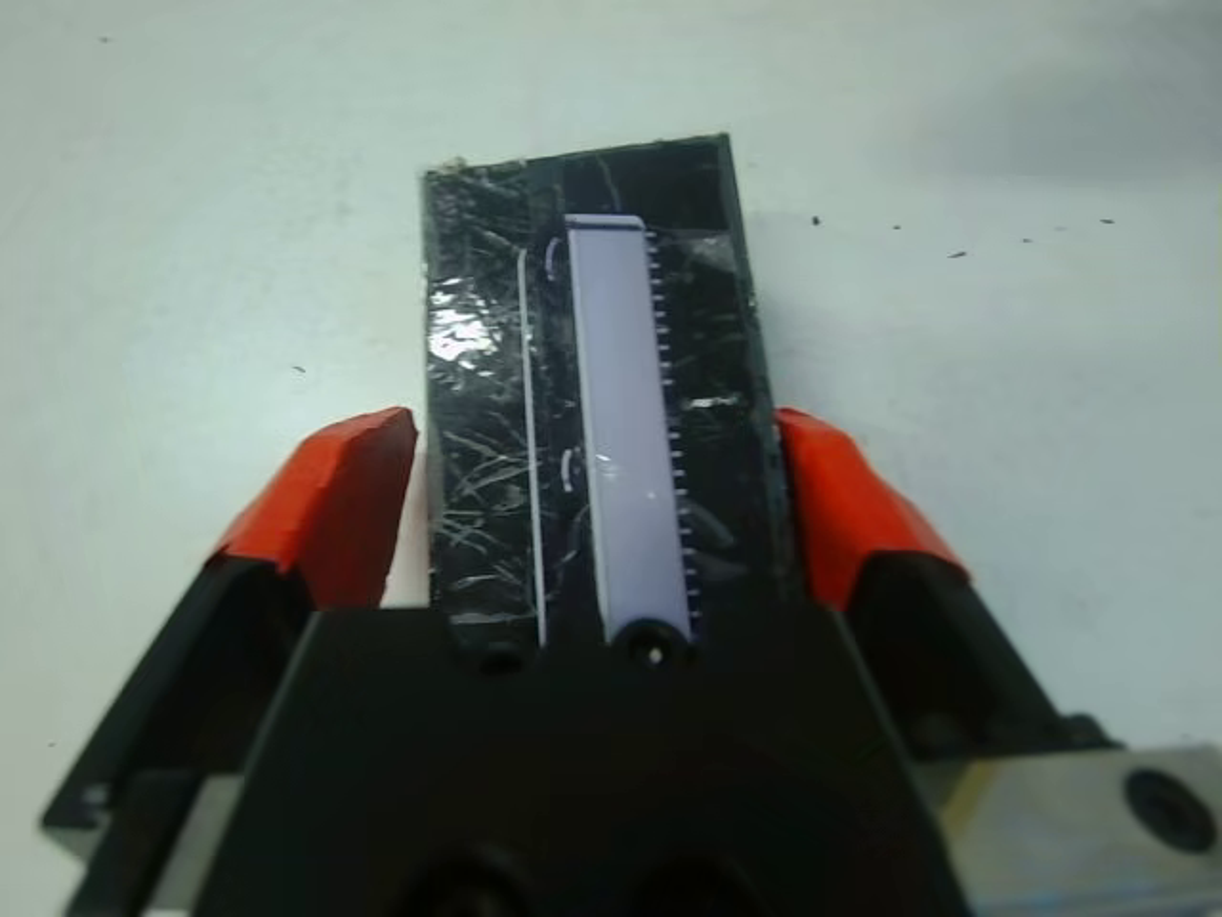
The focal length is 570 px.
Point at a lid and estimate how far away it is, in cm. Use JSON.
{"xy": [594, 419], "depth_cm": 10.0}
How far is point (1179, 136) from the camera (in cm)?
15.7
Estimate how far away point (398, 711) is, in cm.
5.2
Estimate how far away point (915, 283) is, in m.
0.15
